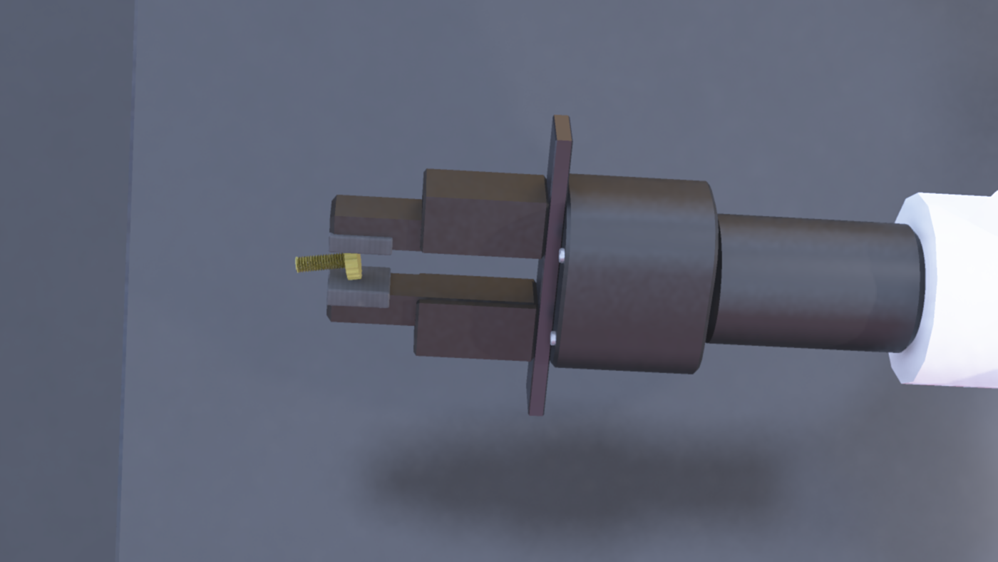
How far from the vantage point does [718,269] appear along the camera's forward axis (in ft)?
2.203

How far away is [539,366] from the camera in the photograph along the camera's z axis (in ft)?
2.294

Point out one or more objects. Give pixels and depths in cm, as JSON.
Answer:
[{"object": "bolt", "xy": [331, 263], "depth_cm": 68.5}]

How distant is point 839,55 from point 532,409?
0.950ft

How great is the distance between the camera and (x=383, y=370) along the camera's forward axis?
0.851 m

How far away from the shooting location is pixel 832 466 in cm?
83.9

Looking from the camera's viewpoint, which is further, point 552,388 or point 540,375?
point 552,388

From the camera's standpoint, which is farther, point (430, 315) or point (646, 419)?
point (646, 419)

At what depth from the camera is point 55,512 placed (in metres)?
1.597

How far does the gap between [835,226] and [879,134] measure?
0.718ft

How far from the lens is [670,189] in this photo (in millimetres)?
677

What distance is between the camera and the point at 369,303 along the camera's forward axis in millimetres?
685

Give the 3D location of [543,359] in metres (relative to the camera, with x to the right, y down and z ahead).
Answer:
(0.016, 0.029, 0.698)

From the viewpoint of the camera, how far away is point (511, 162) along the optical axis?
884mm

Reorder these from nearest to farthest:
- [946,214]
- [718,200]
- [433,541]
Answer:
[946,214] < [433,541] < [718,200]

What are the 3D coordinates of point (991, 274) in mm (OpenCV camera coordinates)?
(171, -2, 665)

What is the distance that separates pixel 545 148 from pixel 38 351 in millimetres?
872

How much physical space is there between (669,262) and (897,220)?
109 millimetres
